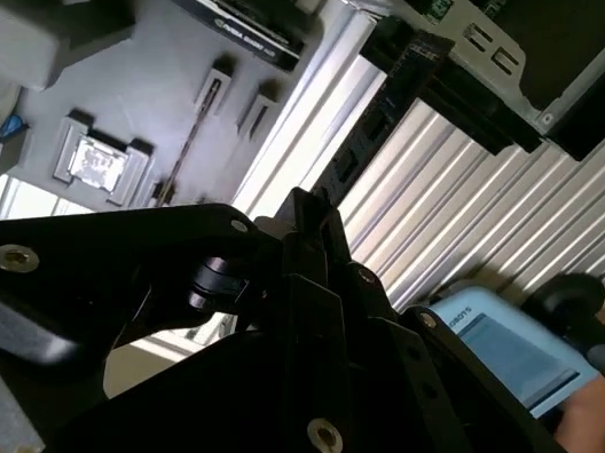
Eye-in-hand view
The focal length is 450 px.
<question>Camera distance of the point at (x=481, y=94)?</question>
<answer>0.197 metres.</answer>
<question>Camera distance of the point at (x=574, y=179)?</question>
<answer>0.397 metres.</answer>
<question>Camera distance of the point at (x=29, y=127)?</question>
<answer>0.329 metres.</answer>
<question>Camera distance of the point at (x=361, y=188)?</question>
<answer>0.383 metres.</answer>
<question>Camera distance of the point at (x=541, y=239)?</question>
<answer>0.426 metres.</answer>
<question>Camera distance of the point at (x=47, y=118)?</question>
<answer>0.328 metres.</answer>
